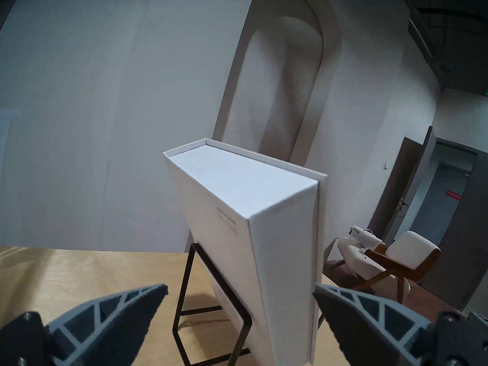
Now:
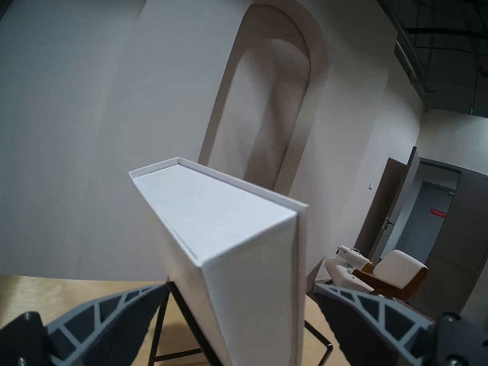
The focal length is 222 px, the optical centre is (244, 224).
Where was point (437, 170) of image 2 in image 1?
[454, 151]
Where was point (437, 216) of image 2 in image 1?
[452, 198]
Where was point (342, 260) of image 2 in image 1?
[355, 240]
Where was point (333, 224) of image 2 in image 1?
[347, 204]
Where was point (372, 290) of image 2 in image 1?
[384, 270]
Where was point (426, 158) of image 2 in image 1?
[442, 139]
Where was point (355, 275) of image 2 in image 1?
[367, 255]
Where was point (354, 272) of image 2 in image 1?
[366, 252]
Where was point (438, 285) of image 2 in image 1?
[450, 268]
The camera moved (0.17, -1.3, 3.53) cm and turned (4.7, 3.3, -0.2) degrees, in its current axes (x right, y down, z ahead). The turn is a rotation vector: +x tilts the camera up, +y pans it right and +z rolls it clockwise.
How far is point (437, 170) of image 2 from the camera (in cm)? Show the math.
In image 1: (454, 151)
Lens distortion: too large to triangulate
Depth ≈ 423.1 cm
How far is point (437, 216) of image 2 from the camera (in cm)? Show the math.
In image 1: (452, 198)
Lens distortion: too large to triangulate
Depth ≈ 429.4 cm
